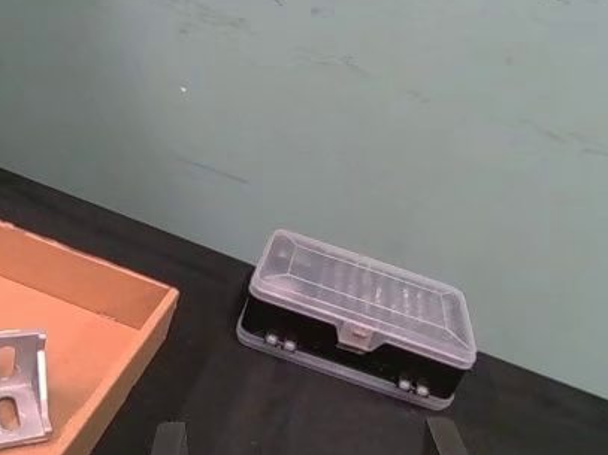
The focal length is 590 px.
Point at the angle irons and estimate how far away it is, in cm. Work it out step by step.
Location: (9, 387)
Edge pixels: (5, 332), (12, 447)
Size in pixels = √((12 - 5)² + (447 - 332)²) = 115 px
Actual size ≈ 5.5 cm
Depth = focal length · actual size / size in pixels = 590 · 5.5 / 115 = 28.2 cm
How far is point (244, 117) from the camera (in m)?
0.723
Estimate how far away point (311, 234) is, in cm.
76.3
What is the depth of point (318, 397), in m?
0.377
